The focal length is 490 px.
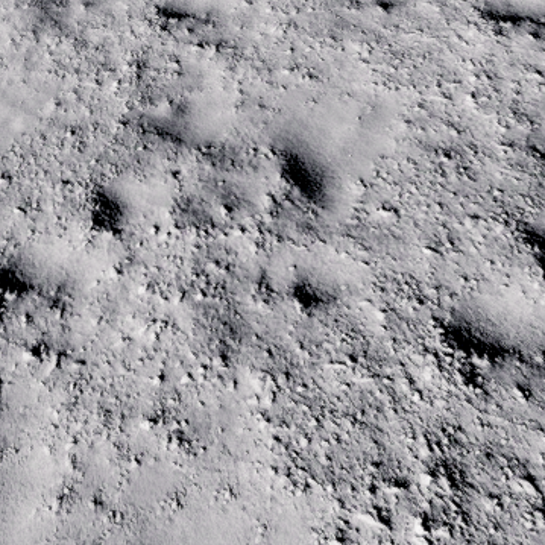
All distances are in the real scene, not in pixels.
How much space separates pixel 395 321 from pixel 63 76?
536cm

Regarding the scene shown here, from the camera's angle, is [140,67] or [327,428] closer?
[327,428]

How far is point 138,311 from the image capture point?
14.2 feet

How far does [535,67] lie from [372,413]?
4.11 metres

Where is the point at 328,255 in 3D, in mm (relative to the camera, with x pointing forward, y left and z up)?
(4202, -515, 126)

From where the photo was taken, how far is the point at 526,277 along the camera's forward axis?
363 centimetres

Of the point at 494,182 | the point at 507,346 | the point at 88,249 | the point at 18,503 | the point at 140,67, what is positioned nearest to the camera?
the point at 507,346

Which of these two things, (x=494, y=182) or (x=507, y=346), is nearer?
(x=507, y=346)

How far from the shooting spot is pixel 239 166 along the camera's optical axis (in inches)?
201

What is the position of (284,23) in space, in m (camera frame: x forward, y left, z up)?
(6.33, -0.22, 3.00)

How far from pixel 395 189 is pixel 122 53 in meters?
4.17

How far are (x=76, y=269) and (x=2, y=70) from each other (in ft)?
12.3

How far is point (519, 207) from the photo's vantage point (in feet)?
13.2

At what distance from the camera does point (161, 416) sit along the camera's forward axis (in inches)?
146

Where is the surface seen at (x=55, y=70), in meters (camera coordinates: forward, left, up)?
(6.83, 2.61, 2.46)

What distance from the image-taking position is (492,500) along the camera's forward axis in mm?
2782

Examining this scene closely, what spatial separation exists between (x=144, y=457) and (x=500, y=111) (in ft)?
14.8

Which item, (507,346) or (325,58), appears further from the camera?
(325,58)

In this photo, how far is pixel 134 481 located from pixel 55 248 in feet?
8.24

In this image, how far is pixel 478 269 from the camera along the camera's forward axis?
377cm

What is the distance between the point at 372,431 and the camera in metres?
3.23

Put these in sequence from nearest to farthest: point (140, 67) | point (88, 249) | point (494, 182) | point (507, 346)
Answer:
point (507, 346) → point (494, 182) → point (88, 249) → point (140, 67)

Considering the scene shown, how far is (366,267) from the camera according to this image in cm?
404
